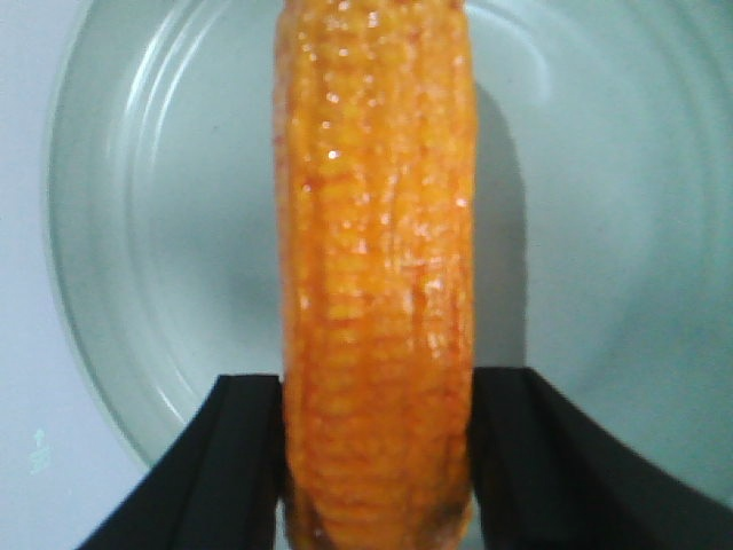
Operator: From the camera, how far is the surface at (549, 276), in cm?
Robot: 14.6 centimeters
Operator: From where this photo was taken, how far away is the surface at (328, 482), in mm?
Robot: 106 millimeters
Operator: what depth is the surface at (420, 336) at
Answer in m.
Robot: 0.103 meters
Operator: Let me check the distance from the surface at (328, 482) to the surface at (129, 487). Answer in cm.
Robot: 13.3 centimeters
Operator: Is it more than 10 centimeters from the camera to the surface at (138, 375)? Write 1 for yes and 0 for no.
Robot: 1
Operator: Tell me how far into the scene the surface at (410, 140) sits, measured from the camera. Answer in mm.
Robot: 101 millimeters
